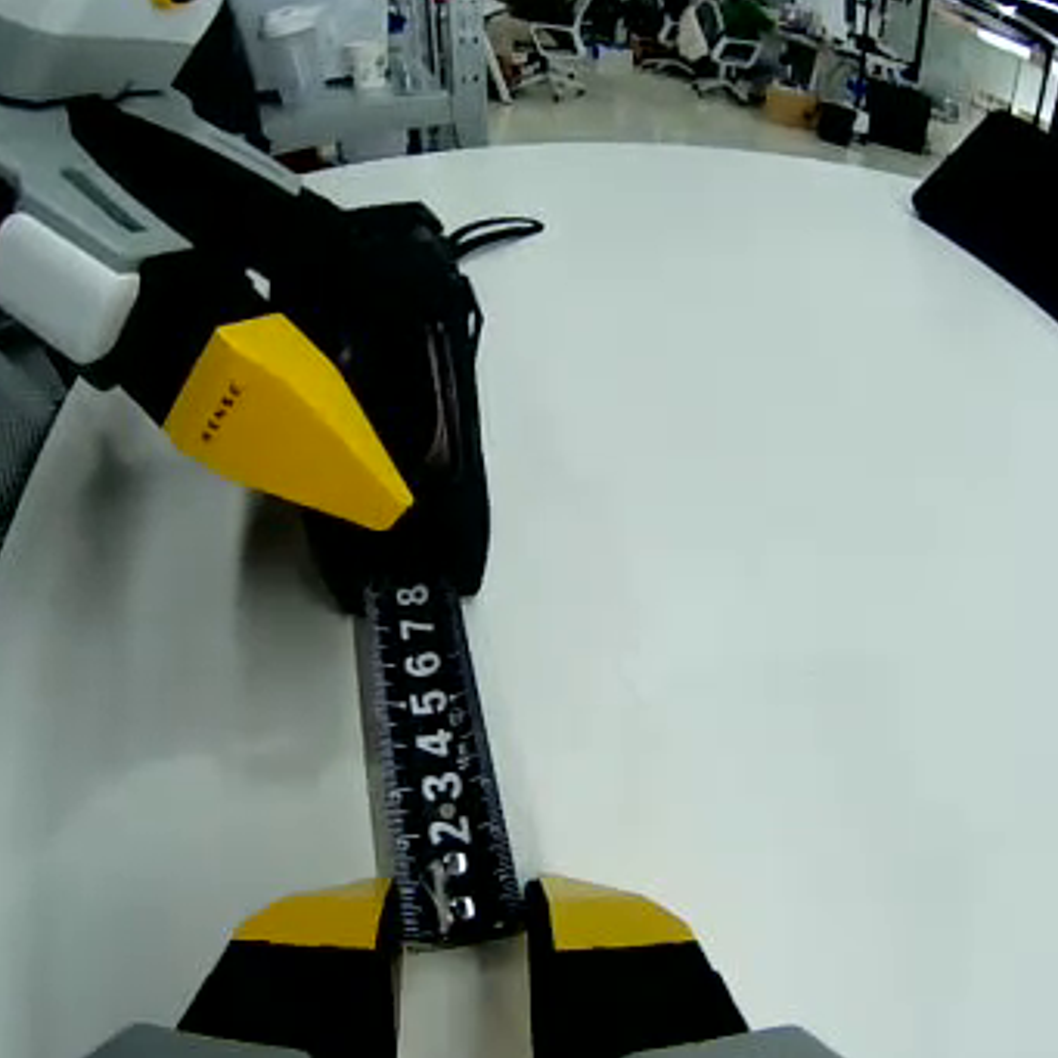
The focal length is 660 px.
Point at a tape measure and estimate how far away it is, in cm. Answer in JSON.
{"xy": [429, 758], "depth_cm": 12.8}
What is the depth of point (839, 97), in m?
3.03
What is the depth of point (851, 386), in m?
0.22
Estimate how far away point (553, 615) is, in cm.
16.7
